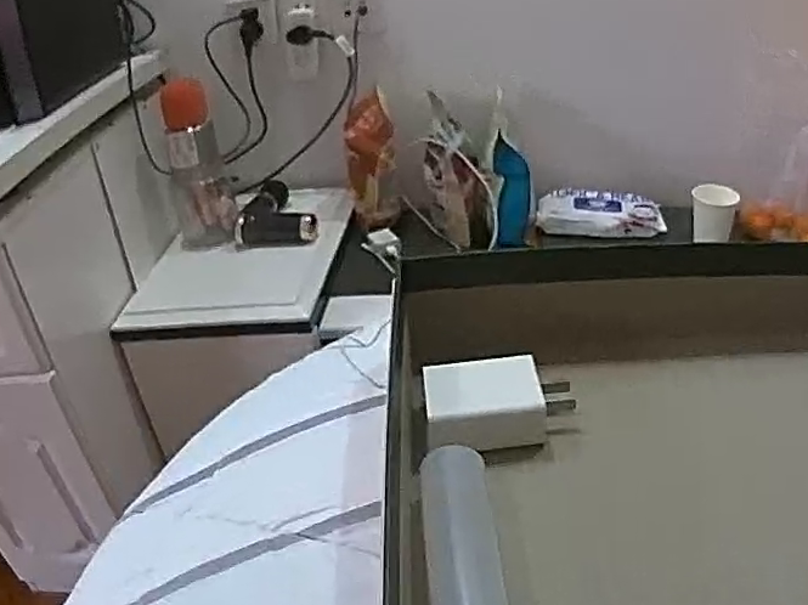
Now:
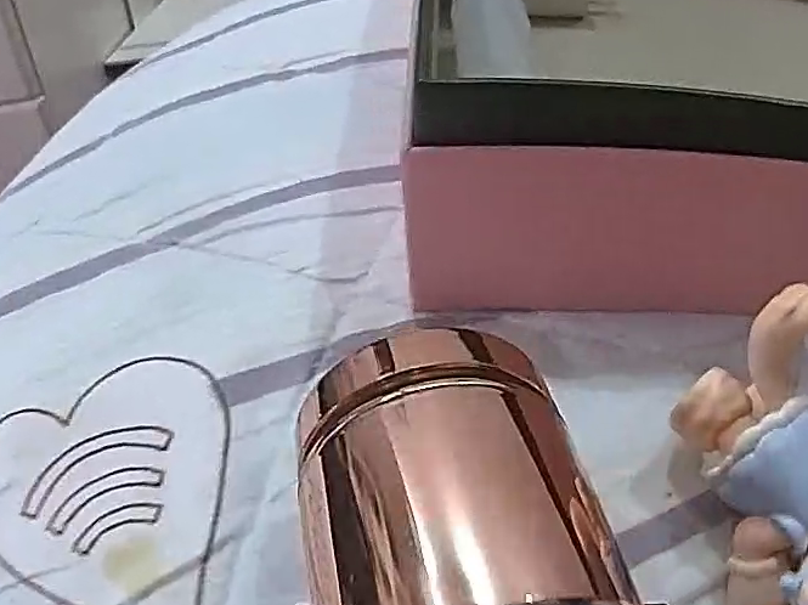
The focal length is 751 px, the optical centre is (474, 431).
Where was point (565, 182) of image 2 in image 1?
out of view
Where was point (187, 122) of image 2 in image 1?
[200, 600]
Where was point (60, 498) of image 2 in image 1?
out of view
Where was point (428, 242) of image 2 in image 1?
out of view
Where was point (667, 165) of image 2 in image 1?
out of view
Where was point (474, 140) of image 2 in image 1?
out of view
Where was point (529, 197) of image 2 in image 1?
out of view
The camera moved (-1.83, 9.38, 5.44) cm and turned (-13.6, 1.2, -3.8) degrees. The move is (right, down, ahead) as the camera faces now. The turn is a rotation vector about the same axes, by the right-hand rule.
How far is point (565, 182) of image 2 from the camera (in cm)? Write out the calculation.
Same point in image 1: out of view, so can't triangulate
Estimated depth ≈ 14.5 cm
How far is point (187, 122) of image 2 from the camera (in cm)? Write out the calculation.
Same point in image 1: (200, 600)
Lens distortion: too large to triangulate
Estimated depth ≈ 21.8 cm
